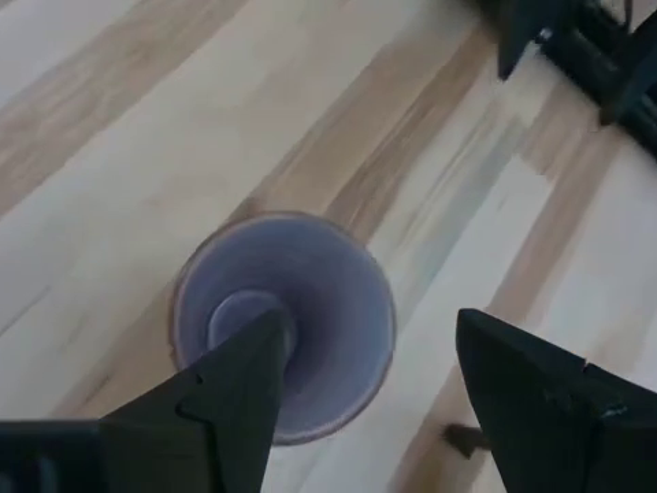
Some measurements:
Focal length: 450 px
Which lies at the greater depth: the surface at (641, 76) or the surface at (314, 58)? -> the surface at (314, 58)
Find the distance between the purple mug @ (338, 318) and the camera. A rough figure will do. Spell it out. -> twenty centimetres
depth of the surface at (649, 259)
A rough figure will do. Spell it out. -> thirty-eight centimetres
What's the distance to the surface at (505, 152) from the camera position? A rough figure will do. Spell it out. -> thirty-five centimetres
